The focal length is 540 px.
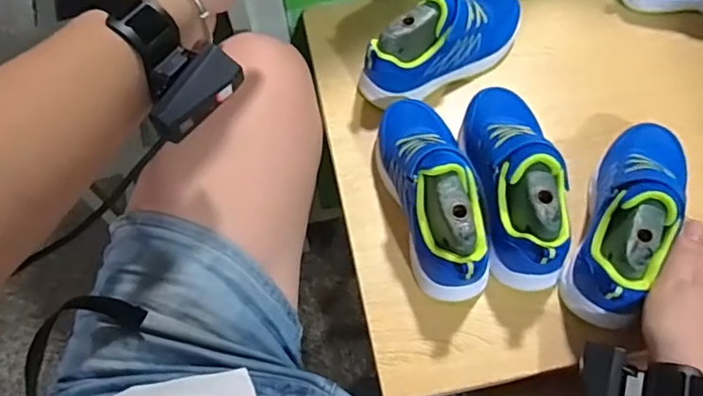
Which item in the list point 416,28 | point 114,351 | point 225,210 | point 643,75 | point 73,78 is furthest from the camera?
point 643,75

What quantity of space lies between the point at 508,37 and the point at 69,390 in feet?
1.810

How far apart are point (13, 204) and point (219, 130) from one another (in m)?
0.210

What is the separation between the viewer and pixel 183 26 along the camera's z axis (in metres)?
0.375

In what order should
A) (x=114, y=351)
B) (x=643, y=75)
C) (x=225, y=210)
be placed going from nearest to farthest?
(x=114, y=351) → (x=225, y=210) → (x=643, y=75)

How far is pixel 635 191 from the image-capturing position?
44.4 centimetres

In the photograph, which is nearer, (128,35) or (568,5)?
(128,35)

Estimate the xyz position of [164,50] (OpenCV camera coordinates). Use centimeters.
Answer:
(-12.6, -10.0, 36.5)

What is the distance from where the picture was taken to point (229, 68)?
381mm

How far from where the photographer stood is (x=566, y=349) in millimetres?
471

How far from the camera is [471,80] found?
2.005 ft

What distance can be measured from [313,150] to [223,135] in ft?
0.377

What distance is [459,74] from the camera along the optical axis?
1.970 ft

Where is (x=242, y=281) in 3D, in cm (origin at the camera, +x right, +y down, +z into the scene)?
(-9.4, 7.2, 46.7)

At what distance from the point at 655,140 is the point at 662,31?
20.0cm

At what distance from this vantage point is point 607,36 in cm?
64.1

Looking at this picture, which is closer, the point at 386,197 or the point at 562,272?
the point at 562,272

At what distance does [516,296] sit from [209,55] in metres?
0.337

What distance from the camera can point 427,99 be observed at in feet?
1.984

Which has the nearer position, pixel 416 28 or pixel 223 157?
pixel 223 157

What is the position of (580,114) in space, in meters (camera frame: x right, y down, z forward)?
(0.251, -0.092, 0.595)

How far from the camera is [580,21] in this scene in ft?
2.138

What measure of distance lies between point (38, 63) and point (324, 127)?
1.020ft
